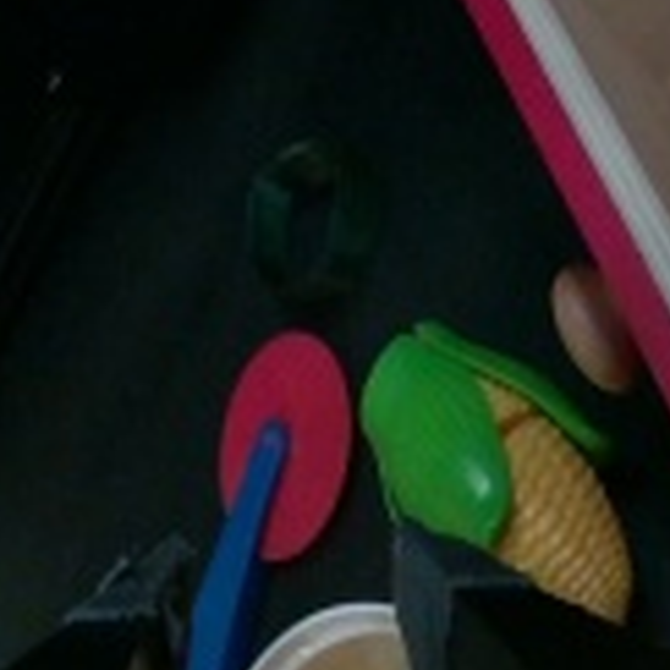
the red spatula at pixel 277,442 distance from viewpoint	309 mm.
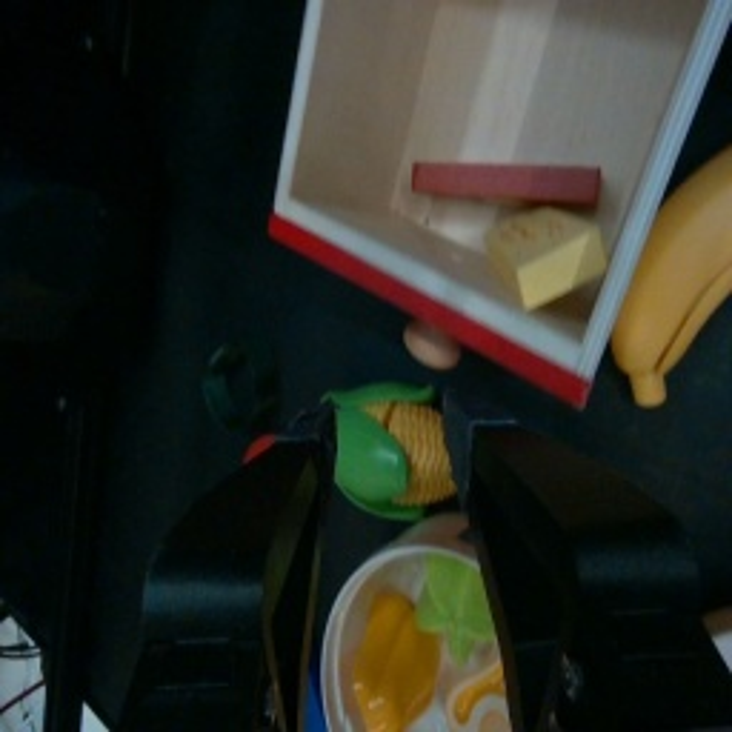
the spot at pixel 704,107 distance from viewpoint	185 mm.
